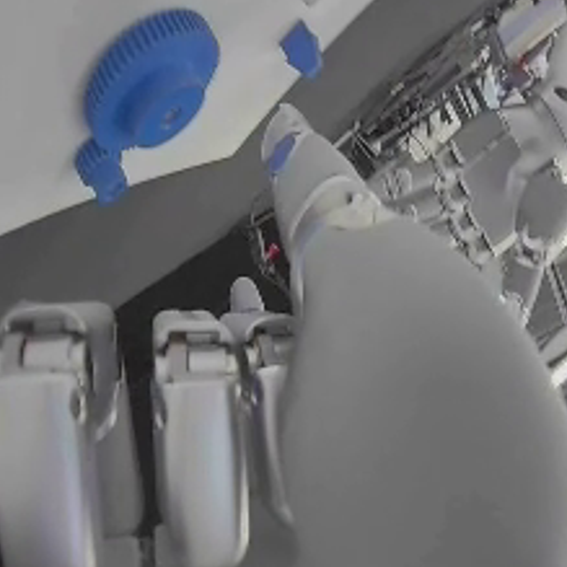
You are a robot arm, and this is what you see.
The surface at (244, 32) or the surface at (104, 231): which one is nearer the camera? the surface at (244, 32)
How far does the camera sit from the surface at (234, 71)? around 7.4 in
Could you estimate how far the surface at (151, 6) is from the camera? around 4.2 in
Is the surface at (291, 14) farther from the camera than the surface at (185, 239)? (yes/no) no
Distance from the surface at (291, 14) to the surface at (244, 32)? around 1.2 in
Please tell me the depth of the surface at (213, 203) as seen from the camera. around 16.0 in
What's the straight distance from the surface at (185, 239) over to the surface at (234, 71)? around 11.6 in
